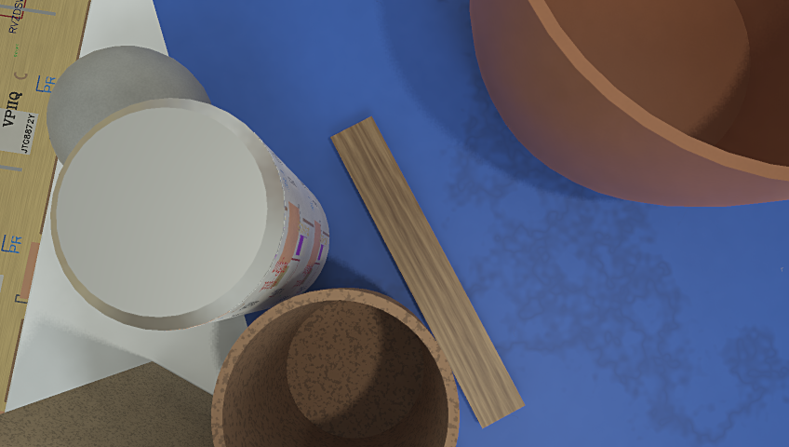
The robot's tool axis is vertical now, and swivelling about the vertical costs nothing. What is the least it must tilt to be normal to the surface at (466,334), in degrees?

0°.

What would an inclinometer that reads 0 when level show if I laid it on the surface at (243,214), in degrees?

0°.

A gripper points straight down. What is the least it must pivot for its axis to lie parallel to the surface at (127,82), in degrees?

67°.

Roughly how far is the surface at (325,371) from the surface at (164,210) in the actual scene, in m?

0.133 metres.

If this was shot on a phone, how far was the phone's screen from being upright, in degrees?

85°.

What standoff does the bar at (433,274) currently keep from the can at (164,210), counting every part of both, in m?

0.019 metres.

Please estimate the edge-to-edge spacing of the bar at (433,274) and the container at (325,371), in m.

0.004 metres.

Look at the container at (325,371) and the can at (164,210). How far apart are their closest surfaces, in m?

0.005 metres.

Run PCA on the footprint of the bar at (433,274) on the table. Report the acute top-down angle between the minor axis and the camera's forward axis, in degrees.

62°.

